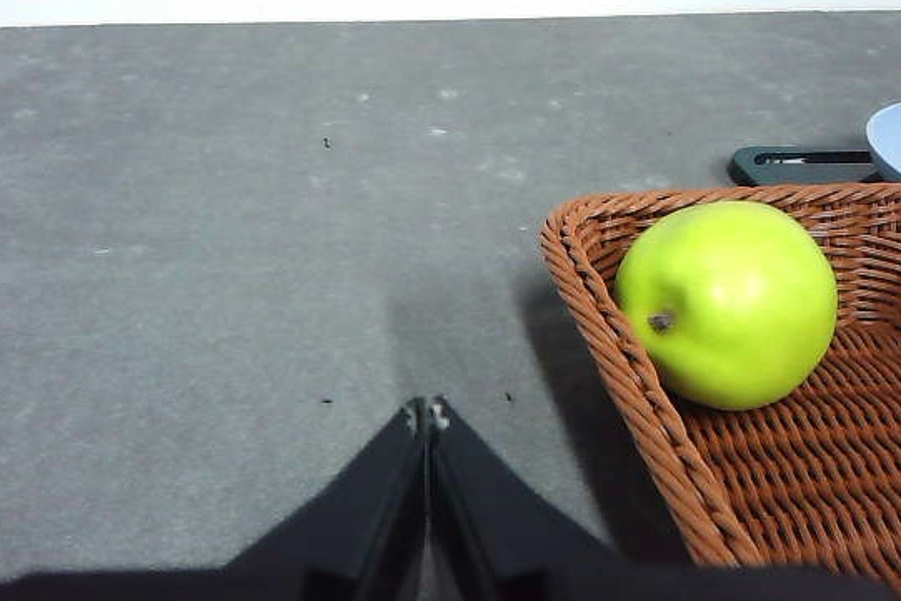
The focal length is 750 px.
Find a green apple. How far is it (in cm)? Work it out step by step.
Location: (723, 287)
Edges: (682, 210), (785, 395)
Apparent size = sqrt((785 - 682)^2 + (395 - 210)^2) = 212 px
Real size ≈ 7.2 cm
Depth = focal length * real size / apparent size = 750 * 7.2 / 212 = 25.5 cm
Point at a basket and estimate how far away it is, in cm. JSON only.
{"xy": [826, 476], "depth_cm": 26.0}
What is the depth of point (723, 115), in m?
0.562
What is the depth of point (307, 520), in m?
0.089
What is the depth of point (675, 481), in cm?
19.2
